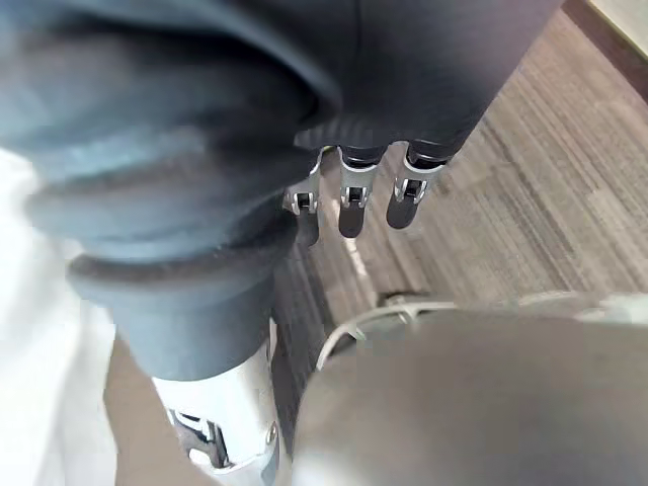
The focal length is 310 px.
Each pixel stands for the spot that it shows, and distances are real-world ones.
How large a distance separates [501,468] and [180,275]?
79mm

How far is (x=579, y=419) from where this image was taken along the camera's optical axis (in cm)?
7.1

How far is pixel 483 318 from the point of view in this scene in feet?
0.321

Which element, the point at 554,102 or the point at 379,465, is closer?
the point at 379,465

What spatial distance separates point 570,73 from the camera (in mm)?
601

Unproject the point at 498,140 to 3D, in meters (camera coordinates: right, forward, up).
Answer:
(0.370, 0.621, 0.235)

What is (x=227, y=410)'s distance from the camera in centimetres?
7.0

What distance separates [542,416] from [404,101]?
81 mm

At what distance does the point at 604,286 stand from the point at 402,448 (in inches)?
25.35

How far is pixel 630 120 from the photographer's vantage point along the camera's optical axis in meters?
0.550

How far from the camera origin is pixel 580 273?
1.723 ft

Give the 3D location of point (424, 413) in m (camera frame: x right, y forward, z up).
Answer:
(0.025, 0.072, -0.037)

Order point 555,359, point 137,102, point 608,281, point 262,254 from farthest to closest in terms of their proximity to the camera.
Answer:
point 608,281 → point 555,359 → point 262,254 → point 137,102

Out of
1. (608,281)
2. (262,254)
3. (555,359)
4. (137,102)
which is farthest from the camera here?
(608,281)

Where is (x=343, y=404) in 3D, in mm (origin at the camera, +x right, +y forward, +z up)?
(7, 80, -39)

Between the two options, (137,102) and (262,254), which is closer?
(137,102)

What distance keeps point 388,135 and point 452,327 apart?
2.37 inches

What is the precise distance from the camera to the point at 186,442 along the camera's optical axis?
6.9cm

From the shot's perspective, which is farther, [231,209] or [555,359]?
[555,359]

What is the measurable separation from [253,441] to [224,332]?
0.032 m

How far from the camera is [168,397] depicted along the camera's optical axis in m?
0.067

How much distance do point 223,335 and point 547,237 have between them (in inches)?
25.87

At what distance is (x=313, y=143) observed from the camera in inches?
2.73
